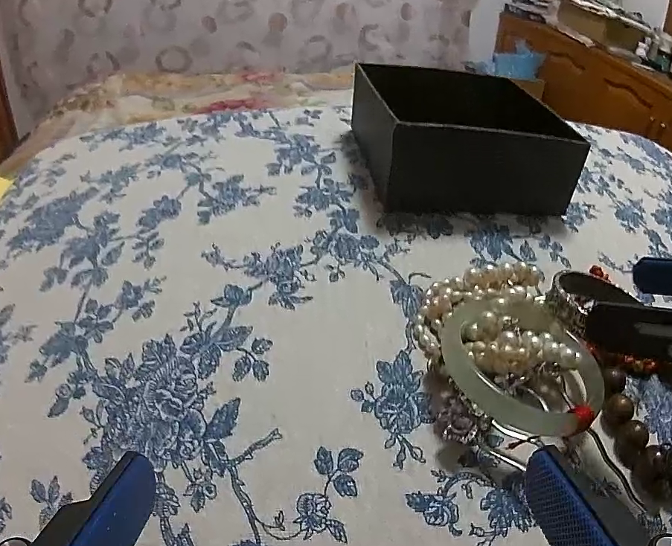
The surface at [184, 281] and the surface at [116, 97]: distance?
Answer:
118.8 cm.
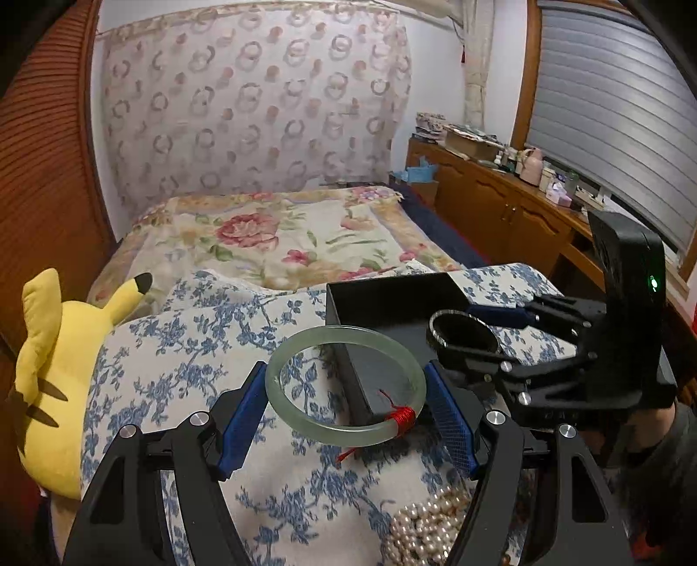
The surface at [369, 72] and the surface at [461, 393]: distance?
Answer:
216.4 cm.
